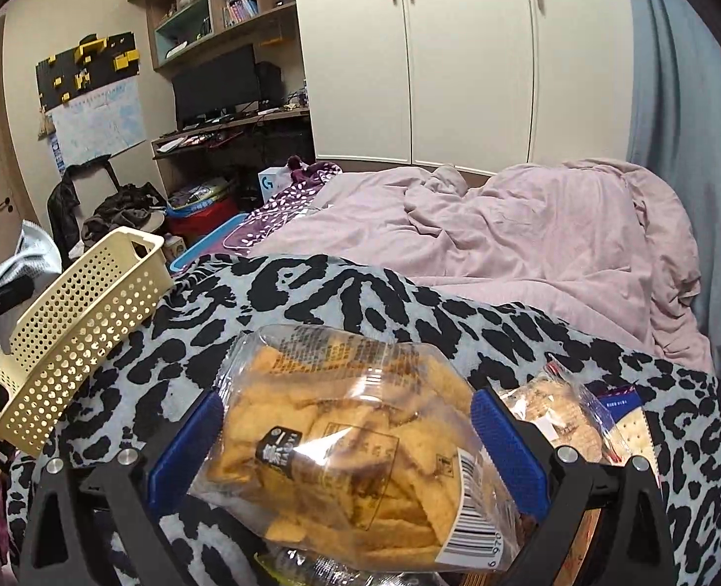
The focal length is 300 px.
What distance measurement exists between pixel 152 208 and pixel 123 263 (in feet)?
4.42

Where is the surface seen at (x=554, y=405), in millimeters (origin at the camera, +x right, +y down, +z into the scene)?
(103, 58, 129)

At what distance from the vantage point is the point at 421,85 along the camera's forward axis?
90.7 centimetres

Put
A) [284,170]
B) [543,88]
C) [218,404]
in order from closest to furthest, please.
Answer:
1. [218,404]
2. [543,88]
3. [284,170]

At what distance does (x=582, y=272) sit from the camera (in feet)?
1.55

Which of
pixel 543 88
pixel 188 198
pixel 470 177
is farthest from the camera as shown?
pixel 188 198

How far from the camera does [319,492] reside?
0.08 meters

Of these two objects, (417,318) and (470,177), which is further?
(470,177)

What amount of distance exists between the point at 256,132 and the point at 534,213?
140.8cm

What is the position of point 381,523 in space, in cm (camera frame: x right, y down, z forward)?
(0.8, 7.7, 8.0)

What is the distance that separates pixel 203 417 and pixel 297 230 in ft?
1.93

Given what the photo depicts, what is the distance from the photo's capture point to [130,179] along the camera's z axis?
63.78 inches

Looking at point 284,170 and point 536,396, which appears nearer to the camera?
point 536,396

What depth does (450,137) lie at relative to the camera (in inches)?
39.24

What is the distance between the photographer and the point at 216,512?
120mm

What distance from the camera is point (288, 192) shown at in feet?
3.84

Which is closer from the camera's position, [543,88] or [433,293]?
[433,293]

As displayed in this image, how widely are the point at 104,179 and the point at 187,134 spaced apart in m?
0.60

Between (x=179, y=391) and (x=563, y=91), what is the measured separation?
123.1 cm

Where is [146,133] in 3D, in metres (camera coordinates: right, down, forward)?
(-1.563, -1.211, 1.606)

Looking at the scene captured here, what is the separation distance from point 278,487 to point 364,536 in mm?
35

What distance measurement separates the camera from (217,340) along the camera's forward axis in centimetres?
22.3

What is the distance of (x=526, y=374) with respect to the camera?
181 mm
